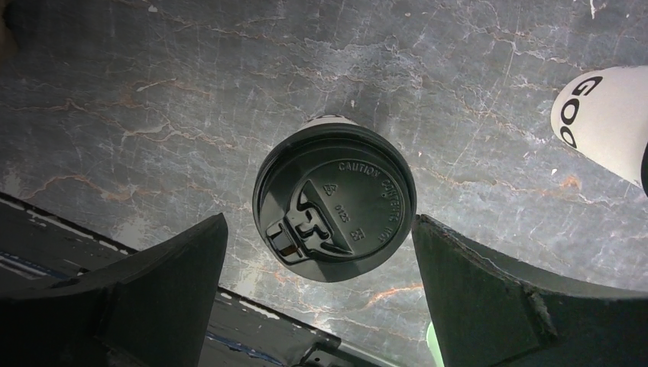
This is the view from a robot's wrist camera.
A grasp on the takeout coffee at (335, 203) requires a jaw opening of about 84 millimeters.
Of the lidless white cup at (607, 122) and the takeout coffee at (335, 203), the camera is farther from the lidless white cup.
